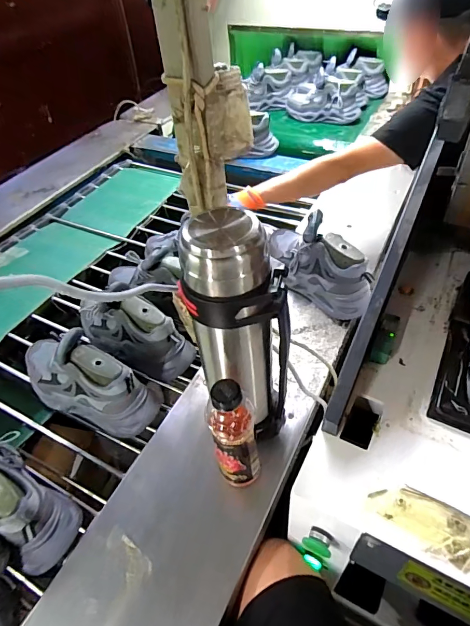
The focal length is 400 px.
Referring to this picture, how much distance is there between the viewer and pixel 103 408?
71.0cm

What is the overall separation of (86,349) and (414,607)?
749mm

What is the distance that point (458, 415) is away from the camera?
1.694ft

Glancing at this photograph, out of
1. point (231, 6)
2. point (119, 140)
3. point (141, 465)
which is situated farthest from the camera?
point (231, 6)

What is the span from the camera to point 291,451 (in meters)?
0.666

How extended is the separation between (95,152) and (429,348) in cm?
143.7

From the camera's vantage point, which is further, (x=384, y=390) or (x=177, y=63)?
(x=384, y=390)

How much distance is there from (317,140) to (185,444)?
4.363 ft

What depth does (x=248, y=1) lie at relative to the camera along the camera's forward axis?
1.798 meters

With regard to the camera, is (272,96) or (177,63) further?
(272,96)

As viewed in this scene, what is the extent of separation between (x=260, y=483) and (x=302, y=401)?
0.171 metres

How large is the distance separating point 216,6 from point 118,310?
1.714 metres

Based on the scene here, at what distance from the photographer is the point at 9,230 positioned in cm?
119.5

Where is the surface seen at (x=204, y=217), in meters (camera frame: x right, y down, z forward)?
(-0.035, -0.107, 0.446)

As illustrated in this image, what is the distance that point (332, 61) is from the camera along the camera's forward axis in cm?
165.2

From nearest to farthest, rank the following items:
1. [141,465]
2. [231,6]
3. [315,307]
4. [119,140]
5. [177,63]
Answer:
[177,63]
[141,465]
[315,307]
[119,140]
[231,6]

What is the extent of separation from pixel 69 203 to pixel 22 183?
0.210 meters

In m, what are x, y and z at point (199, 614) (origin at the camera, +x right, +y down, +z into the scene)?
(-0.046, 0.398, 0.515)

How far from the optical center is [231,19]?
73.00 inches

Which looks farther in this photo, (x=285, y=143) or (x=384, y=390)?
(x=285, y=143)

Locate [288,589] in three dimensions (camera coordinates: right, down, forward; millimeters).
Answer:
(73, 381, 535)

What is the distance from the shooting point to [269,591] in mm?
531

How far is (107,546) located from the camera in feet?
1.895
